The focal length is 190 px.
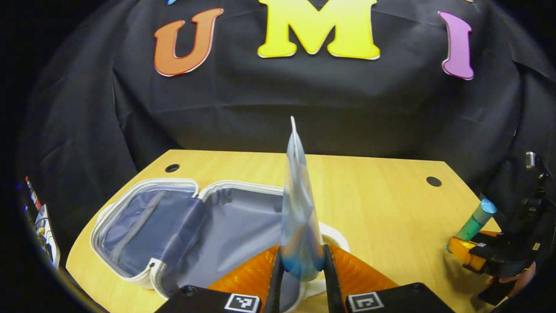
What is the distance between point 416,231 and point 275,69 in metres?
0.594

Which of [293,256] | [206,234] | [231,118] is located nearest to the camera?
[293,256]

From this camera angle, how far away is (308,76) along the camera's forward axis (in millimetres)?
495

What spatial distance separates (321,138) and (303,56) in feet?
0.979

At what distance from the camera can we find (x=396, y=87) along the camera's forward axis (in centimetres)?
45.0

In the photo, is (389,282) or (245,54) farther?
(245,54)

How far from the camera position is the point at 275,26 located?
1.421ft

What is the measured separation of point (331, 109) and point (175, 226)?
1.693 ft

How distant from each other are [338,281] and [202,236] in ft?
0.946

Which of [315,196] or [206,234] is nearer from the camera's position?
[206,234]

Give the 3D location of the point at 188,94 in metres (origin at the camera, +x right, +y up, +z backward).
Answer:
(-0.325, 0.251, -0.590)

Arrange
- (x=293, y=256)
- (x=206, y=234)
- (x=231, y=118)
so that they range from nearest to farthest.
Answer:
(x=293, y=256) → (x=206, y=234) → (x=231, y=118)

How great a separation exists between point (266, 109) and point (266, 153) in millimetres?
170

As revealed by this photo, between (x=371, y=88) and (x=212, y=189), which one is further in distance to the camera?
(x=371, y=88)

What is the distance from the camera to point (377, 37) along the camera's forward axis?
38.6 cm

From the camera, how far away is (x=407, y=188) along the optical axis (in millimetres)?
415

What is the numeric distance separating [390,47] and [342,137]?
0.371m

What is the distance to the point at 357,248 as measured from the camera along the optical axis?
0.278 meters

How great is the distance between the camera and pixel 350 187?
1.483 feet

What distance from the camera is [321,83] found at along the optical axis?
1.640 feet

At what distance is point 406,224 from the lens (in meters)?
0.308

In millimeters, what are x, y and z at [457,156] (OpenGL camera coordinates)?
(716, 17, -502)

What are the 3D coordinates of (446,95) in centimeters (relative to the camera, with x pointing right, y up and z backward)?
(54.2, 24.9, -40.9)
